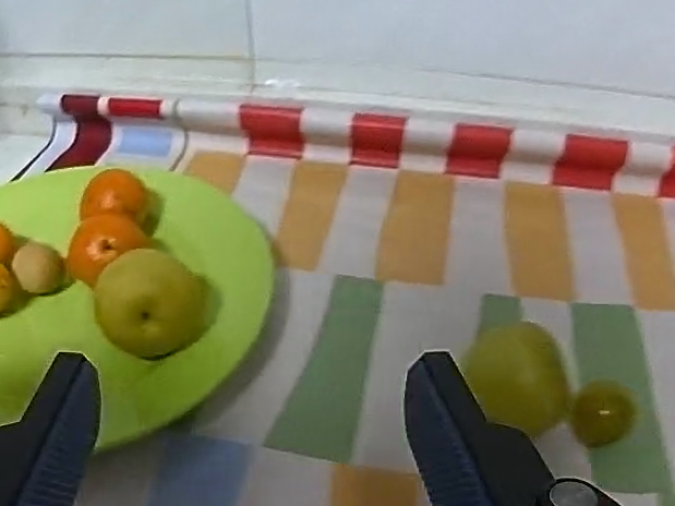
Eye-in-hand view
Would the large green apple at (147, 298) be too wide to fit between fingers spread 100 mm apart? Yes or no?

no

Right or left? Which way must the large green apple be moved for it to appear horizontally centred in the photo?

right

